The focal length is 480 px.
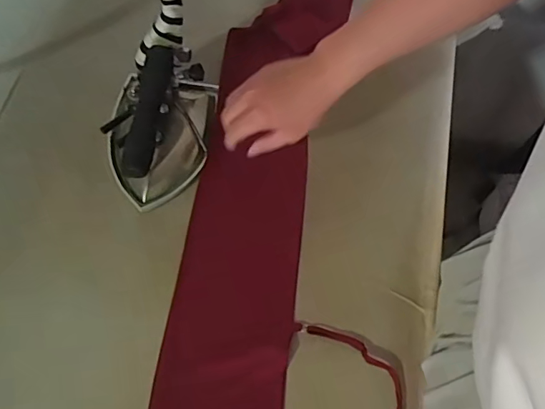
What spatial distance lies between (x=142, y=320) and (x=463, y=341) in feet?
1.273

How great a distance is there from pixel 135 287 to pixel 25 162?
20.9 cm

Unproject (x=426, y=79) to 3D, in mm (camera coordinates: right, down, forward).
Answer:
(222, -179, 686)

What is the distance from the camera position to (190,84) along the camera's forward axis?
678mm

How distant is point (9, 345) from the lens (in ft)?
1.954

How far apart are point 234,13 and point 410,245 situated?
1.678ft

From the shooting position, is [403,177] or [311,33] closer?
[403,177]

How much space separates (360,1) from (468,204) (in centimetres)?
96.0

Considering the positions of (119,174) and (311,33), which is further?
(311,33)

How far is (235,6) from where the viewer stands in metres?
0.833

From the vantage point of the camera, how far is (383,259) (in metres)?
0.626

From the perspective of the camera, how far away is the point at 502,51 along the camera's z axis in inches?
43.30

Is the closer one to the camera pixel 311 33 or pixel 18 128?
pixel 18 128

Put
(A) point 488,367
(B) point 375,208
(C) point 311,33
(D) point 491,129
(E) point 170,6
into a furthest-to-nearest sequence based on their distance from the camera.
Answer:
(D) point 491,129, (C) point 311,33, (B) point 375,208, (E) point 170,6, (A) point 488,367

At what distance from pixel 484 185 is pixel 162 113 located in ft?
4.096

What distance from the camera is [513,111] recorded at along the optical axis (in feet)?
4.284

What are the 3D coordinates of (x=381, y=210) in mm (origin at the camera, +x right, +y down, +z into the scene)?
(149, 8, 650)

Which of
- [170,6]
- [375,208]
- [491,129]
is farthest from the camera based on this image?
[491,129]

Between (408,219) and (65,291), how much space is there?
1.501ft

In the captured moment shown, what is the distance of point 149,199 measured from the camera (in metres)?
0.629

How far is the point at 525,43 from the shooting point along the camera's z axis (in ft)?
3.590

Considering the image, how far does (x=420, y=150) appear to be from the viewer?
66.1 cm

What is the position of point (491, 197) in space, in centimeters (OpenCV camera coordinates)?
(64.3, -2.0, 139.9)
